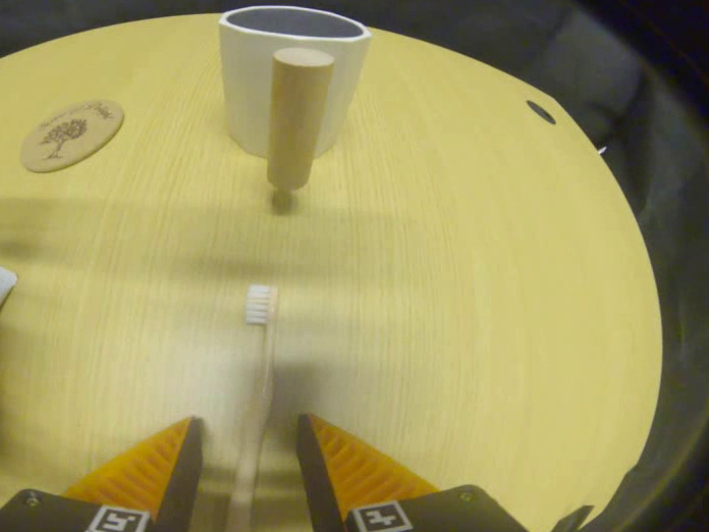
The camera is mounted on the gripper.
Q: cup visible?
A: Yes
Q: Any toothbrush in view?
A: Yes
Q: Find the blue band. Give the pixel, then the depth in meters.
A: Not visible
